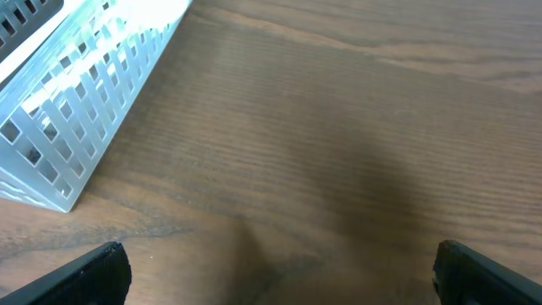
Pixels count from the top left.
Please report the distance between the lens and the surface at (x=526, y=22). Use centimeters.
33.9 cm
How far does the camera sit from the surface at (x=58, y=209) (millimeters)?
186 mm
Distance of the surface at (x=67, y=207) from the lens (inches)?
7.5 in
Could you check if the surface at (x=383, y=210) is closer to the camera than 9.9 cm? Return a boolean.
false
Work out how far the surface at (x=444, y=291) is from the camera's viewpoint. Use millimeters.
90 mm
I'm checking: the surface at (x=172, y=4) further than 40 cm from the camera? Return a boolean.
false
